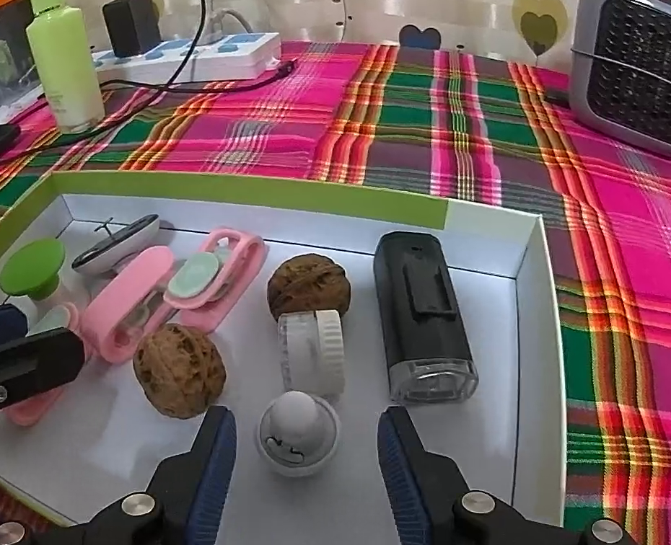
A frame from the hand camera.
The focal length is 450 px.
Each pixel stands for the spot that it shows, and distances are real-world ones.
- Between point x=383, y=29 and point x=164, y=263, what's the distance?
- Straight-line distance, point x=383, y=29 to point x=164, y=263: 0.401 m.
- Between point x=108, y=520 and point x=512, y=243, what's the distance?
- Straight-line distance, point x=108, y=520 to point x=512, y=243: 0.162 m.
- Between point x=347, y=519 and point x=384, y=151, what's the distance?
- Straight-line distance, point x=347, y=519 to point x=384, y=151: 0.203 m.
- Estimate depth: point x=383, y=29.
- In camera coordinates, point x=383, y=29 has a depth of 0.435 m.
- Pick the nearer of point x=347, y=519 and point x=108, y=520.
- For point x=347, y=519 versus point x=108, y=520, closer to the camera is point x=108, y=520.
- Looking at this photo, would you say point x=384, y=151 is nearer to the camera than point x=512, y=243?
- Nope
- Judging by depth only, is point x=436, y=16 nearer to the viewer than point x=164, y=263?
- Nope
